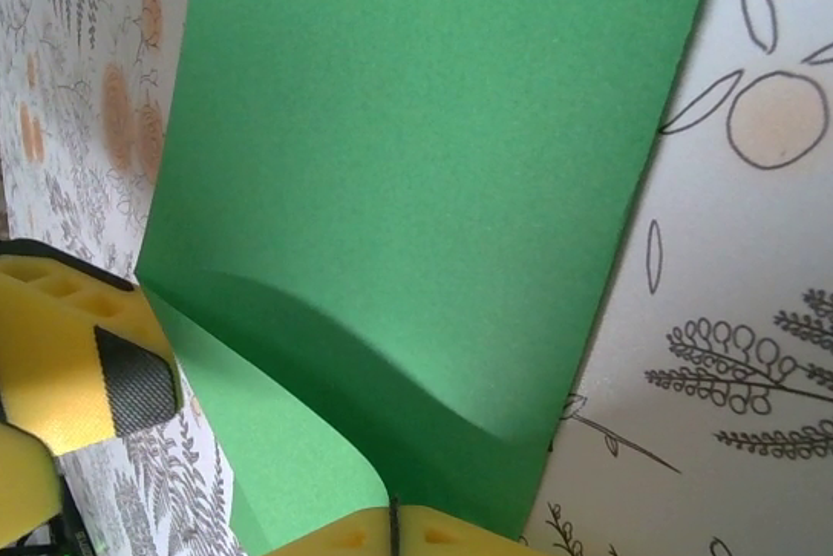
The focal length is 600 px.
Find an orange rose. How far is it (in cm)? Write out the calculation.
Location: (115, 103)
Opposite edges: (112, 64), (122, 171)
Size in pixels = √((122 − 112)² + (171 − 64)²) = 107 px
True size ≈ 4.0 cm
Distance from the camera = focal length × true size / size in pixels = 600 × 4.0 / 107 = 22.4 cm
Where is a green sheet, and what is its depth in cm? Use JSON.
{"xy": [411, 129], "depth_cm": 9.6}
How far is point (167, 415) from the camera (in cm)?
14.2
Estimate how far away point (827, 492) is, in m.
0.060
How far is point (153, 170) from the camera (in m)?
0.206
